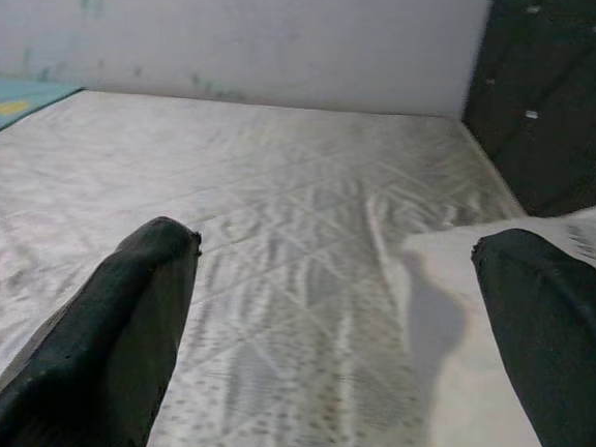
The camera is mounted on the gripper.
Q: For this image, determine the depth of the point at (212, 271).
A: 66.6 cm
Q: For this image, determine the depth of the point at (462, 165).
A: 101.9 cm
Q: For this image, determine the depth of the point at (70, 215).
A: 77.8 cm
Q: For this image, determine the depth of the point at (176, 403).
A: 48.0 cm
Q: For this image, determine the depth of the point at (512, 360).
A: 8.8 cm
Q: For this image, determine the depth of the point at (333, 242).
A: 74.8 cm
